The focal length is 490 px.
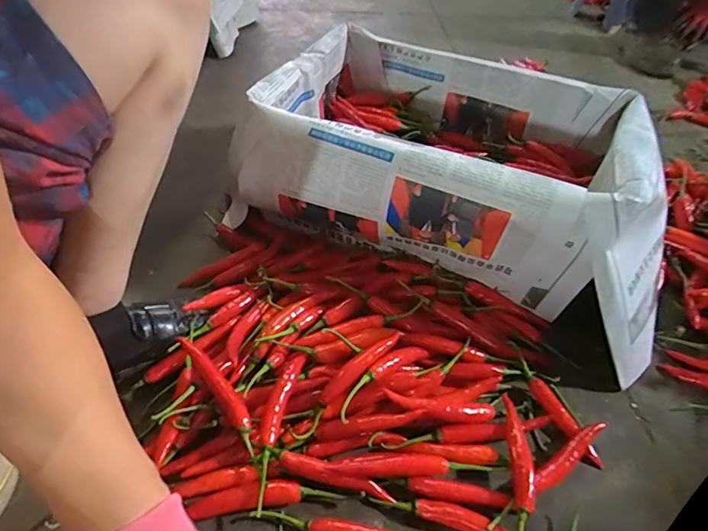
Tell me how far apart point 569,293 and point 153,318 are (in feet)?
1.59

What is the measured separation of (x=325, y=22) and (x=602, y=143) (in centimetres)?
106.0

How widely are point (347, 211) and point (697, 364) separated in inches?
18.85

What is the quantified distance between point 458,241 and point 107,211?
1.219 ft

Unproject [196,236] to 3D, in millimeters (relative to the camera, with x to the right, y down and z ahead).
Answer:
(-245, -45, 761)

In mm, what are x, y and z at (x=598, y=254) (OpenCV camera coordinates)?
(256, -12, 514)

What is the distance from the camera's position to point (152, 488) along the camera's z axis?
0.32 m

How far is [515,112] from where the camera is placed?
762mm

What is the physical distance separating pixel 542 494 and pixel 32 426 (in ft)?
1.49

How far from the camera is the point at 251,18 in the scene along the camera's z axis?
1488mm

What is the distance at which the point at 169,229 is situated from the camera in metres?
0.78

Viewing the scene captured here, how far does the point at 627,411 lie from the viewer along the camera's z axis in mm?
577

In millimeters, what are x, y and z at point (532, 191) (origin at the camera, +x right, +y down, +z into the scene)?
(186, -77, 511)

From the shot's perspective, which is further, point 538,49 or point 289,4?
point 289,4

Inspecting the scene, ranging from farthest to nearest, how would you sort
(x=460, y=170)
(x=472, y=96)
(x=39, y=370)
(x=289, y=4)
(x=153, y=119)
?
(x=289, y=4) > (x=472, y=96) > (x=460, y=170) > (x=153, y=119) > (x=39, y=370)

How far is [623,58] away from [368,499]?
1399mm

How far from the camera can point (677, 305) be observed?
27.25 inches

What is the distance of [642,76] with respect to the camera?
1.41 m

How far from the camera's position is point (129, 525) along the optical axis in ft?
1.00

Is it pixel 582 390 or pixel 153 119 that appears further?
pixel 582 390

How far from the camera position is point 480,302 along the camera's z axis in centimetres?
64.0

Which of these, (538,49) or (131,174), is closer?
(131,174)

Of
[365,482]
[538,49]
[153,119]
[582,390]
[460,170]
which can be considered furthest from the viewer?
[538,49]
